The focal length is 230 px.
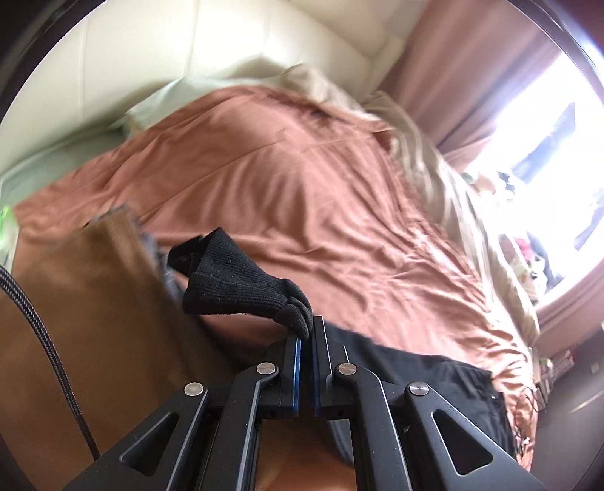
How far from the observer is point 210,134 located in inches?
11.13

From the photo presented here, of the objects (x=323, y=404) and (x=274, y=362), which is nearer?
(x=323, y=404)

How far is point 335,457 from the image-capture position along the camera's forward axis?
19.4 centimetres

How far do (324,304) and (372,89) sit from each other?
1.311 meters

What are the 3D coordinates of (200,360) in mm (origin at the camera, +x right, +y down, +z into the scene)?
(-84, 80, 161)

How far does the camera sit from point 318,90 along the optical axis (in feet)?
1.555

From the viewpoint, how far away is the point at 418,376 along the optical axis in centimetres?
33.5

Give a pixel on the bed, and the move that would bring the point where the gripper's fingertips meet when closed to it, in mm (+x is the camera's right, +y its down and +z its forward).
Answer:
[302,196], offset (-2, -132, 213)

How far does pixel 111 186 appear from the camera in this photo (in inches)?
8.99

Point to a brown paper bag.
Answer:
(94, 302)

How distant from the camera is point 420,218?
640 mm

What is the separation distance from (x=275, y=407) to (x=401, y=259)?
1.606 ft

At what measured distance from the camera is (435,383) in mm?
340

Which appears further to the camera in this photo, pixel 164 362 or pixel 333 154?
pixel 333 154

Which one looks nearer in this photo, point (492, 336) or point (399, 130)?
point (492, 336)

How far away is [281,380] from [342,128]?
556 mm

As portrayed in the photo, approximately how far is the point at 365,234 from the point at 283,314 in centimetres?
37.8

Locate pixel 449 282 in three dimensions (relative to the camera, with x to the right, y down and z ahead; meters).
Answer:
(0.381, 0.058, 0.521)

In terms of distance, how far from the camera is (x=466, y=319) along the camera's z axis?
496mm
